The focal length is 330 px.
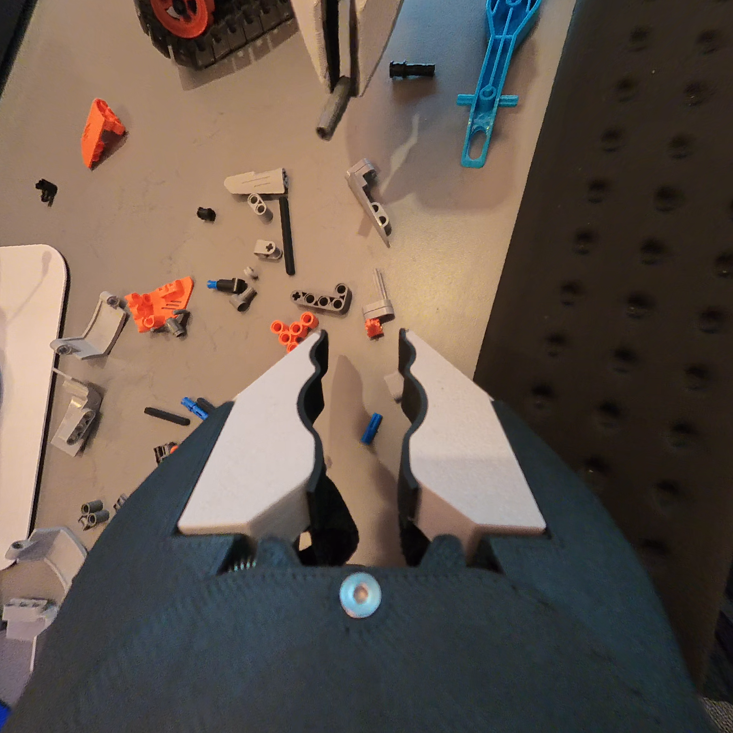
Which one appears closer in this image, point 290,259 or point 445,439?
point 445,439

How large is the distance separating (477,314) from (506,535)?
0.12 meters

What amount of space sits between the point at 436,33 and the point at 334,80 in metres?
0.10

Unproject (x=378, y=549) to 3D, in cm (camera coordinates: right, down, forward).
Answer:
(0.5, 9.0, 16.0)

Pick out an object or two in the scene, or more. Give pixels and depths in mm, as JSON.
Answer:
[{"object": "grey L-beam", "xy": [323, 300], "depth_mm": 176}, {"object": "tracked wheel assembly", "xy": [193, 17], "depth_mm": 204}, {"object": "orange connector", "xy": [295, 329], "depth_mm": 179}, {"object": "orange panel", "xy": [161, 302], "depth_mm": 206}, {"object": "grey table", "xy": [164, 181], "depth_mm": 218}, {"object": "small blue pin", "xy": [371, 428], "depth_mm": 162}]

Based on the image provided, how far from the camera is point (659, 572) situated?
117 millimetres

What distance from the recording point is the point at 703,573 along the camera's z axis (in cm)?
11.4

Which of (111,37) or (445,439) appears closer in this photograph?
(445,439)

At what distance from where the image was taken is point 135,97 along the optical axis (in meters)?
0.23

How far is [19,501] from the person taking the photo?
215 millimetres

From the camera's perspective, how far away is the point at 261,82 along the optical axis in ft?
0.68

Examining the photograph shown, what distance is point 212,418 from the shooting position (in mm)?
87

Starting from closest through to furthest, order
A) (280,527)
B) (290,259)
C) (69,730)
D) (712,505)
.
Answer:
(69,730)
(280,527)
(712,505)
(290,259)

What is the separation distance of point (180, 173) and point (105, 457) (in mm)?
191

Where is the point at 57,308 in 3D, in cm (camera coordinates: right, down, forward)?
(-21.5, -4.0, 22.5)

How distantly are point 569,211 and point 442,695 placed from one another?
0.527ft

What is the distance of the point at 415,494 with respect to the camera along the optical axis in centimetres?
7.0

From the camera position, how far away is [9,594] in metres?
0.21
